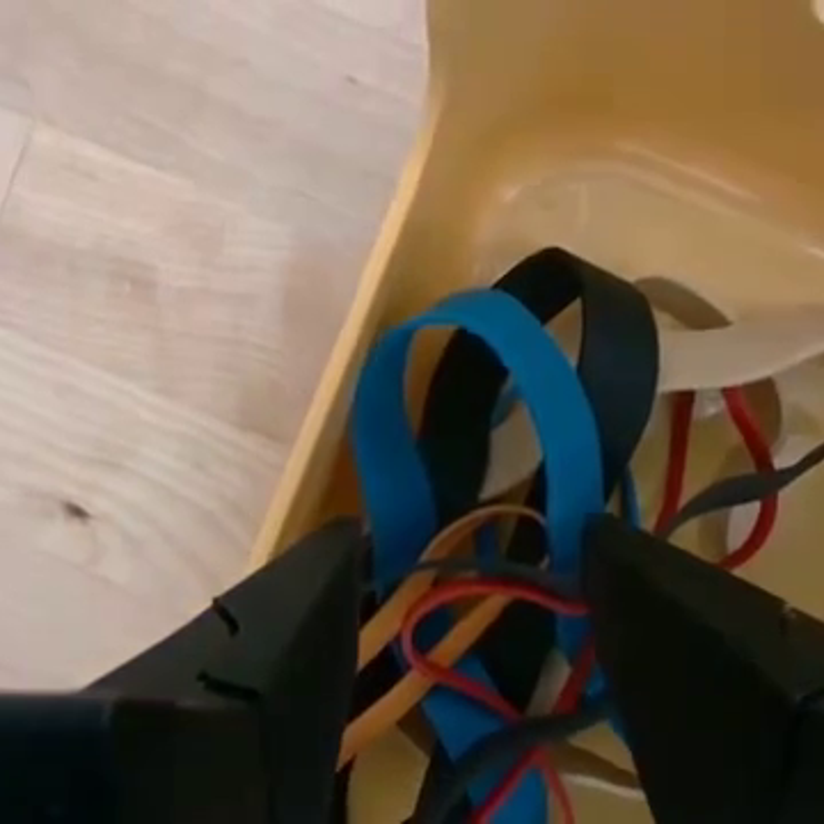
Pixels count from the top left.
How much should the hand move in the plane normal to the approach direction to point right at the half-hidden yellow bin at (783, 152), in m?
right 0.062 m, up 0.053 m
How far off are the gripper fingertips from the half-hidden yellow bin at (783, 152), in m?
~0.096 m
